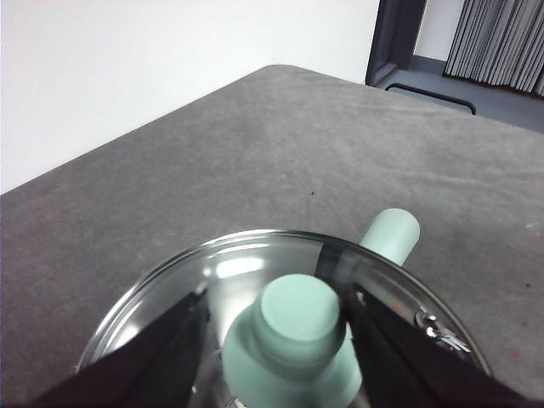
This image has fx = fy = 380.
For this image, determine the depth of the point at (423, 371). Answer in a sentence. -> The camera's distance to the point at (423, 371) comes out to 0.07 m.
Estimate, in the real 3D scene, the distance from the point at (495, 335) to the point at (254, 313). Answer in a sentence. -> The real-world distance between the point at (495, 335) and the point at (254, 313) is approximately 0.30 m.
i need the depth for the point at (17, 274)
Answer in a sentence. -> The estimated depth of the point at (17, 274) from the camera is 0.35 m.
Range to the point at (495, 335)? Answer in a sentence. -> The scene depth at the point at (495, 335) is 0.34 m.
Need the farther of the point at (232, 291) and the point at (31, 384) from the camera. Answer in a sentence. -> Measured from the camera, the farther of the point at (232, 291) and the point at (31, 384) is the point at (31, 384).
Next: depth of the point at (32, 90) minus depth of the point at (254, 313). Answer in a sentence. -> The camera's distance to the point at (32, 90) is greater than its distance to the point at (254, 313) by 0.30 m.
